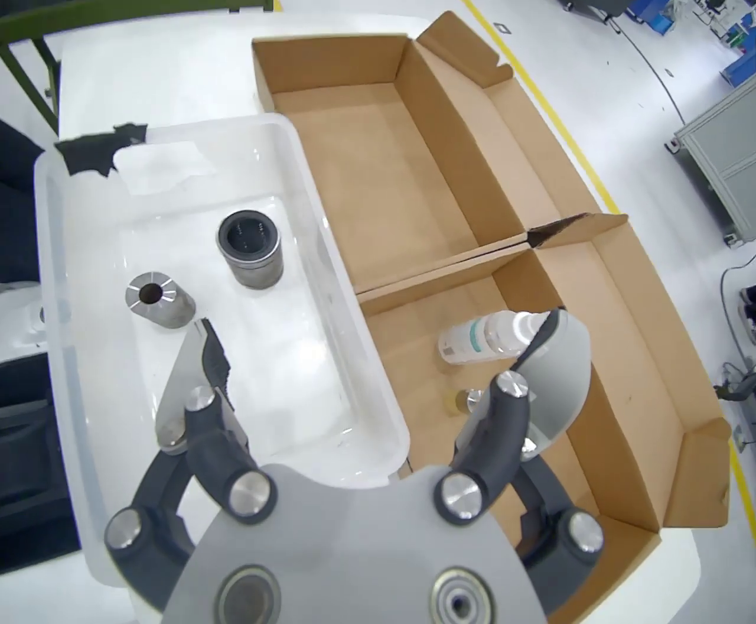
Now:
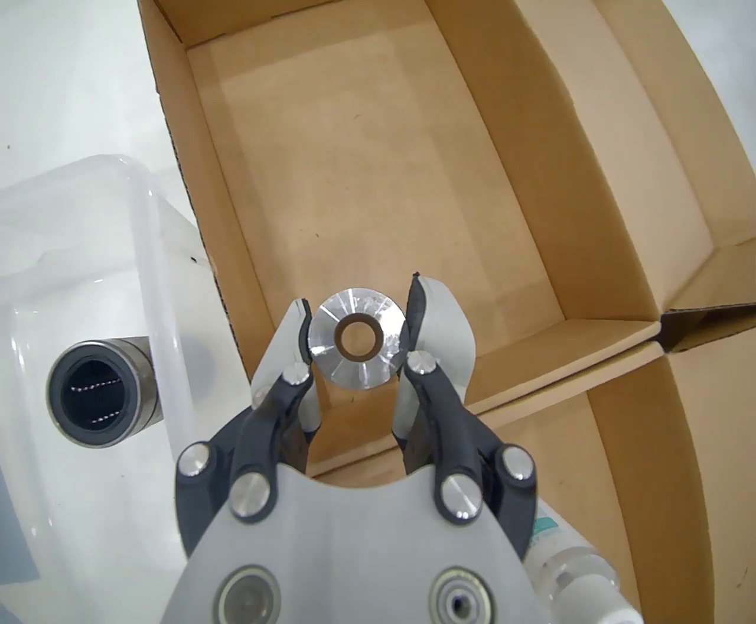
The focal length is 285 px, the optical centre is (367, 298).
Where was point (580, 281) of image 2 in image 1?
[488, 229]
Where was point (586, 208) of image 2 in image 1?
[486, 189]
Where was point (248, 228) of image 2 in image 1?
hidden
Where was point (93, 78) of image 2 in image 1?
[189, 98]
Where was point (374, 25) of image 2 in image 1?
[371, 101]
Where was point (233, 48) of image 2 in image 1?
[289, 99]
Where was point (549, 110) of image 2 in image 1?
[465, 144]
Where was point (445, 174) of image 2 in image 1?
[413, 178]
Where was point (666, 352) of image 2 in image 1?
[532, 247]
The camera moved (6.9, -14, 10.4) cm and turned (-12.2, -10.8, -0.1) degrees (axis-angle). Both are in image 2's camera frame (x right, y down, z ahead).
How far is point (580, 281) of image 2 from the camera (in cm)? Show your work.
Same point in image 1: (488, 229)
Lens distortion: too large to triangulate
Depth by eye: about 17.9 cm
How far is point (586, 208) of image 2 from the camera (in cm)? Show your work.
Same point in image 1: (486, 189)
Lens distortion: too large to triangulate
Depth by eye: about 15.8 cm
